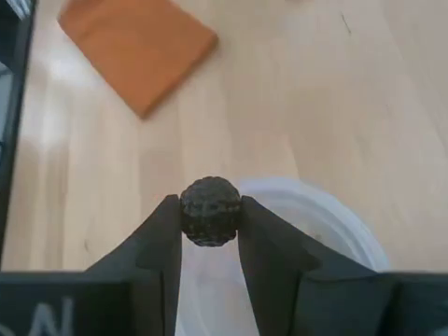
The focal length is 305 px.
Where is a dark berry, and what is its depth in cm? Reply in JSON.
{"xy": [210, 212], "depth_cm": 9.8}
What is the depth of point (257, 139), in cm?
25.6
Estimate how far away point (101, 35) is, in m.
0.381
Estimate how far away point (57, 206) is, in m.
0.328
